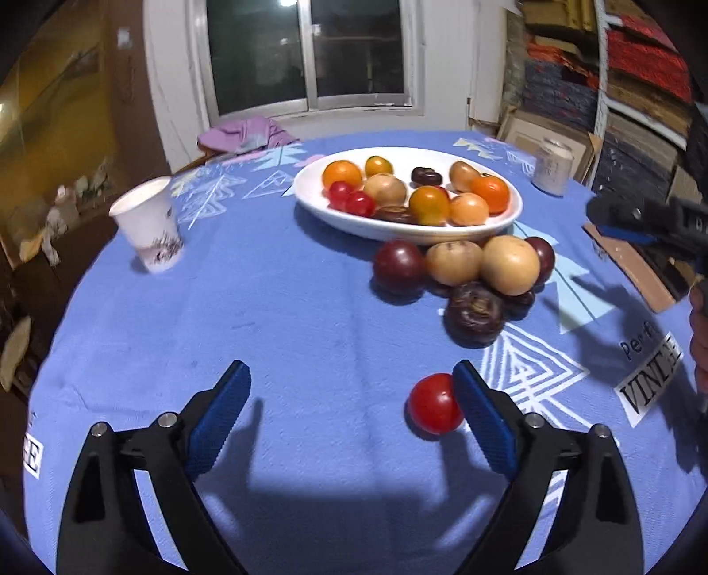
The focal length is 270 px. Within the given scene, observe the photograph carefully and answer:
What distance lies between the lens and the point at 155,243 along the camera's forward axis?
0.216m

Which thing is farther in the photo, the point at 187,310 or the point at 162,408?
the point at 187,310

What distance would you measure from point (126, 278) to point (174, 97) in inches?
49.83

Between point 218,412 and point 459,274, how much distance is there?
6.28 inches

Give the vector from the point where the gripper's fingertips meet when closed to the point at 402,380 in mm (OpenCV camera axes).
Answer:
(30, 16, 16)

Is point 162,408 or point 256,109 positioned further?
point 256,109

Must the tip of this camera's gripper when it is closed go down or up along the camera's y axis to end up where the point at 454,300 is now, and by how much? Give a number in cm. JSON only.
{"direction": "up", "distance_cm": 2.9}

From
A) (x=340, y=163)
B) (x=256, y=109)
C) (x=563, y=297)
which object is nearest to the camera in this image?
(x=563, y=297)

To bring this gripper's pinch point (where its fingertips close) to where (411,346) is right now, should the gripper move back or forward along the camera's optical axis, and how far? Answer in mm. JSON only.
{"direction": "forward", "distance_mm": 33}

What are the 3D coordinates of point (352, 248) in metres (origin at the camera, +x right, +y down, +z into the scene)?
(0.003, -0.038, 0.238)

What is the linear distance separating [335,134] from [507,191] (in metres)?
1.227

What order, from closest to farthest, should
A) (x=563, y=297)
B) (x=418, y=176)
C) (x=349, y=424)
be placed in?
(x=349, y=424) → (x=563, y=297) → (x=418, y=176)

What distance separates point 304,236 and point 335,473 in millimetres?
207

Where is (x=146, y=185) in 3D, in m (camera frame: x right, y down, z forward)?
(-0.222, -0.116, 0.220)

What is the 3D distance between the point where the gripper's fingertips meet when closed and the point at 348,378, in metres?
0.024

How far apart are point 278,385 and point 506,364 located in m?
0.140

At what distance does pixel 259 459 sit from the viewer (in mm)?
115

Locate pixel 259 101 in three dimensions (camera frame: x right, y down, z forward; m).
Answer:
(-0.478, -1.010, 1.126)

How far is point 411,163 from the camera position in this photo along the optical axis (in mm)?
358

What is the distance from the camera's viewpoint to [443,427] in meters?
0.106

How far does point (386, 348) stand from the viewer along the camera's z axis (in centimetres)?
16.3

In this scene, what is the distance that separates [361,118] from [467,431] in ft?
4.717

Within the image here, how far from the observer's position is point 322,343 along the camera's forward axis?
0.168 metres

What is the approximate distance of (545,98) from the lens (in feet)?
3.015

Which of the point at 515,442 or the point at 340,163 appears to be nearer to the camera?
the point at 515,442

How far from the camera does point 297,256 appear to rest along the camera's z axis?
0.234 metres

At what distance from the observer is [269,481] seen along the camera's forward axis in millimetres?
106
